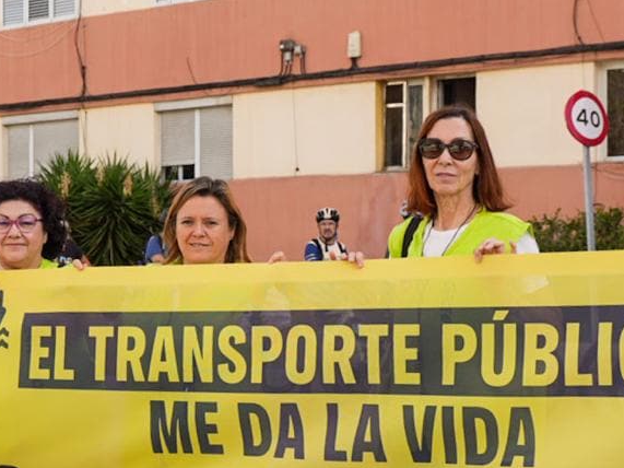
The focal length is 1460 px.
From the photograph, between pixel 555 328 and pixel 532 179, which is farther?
pixel 532 179

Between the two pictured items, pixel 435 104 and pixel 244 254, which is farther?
pixel 435 104

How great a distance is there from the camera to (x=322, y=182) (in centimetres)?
2269

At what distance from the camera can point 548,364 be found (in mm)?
4312

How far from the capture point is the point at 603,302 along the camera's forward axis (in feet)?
14.1

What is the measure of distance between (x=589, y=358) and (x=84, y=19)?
22627 millimetres

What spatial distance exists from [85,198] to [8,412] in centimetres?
1849

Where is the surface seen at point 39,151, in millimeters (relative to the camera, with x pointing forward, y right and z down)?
(26935, -5037, -1522)

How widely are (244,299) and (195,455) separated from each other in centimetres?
55

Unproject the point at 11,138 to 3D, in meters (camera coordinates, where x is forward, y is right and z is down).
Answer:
(27.40, -5.66, -1.80)

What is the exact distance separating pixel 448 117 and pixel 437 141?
11 centimetres

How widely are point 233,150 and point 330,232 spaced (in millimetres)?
7235

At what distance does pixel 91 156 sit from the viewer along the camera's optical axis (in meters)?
25.8

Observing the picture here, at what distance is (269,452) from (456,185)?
1060 mm

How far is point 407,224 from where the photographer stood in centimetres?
467

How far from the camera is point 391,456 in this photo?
4.48 m

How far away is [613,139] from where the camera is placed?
20023mm

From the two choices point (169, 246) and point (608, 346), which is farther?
point (169, 246)

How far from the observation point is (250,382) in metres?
4.75

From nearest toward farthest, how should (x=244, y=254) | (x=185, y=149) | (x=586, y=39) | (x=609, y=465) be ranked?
(x=609, y=465)
(x=244, y=254)
(x=586, y=39)
(x=185, y=149)

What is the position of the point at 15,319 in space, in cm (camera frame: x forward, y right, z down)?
(520, -106, 31)

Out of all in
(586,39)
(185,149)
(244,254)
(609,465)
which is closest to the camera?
(609,465)

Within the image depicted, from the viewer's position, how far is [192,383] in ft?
16.0
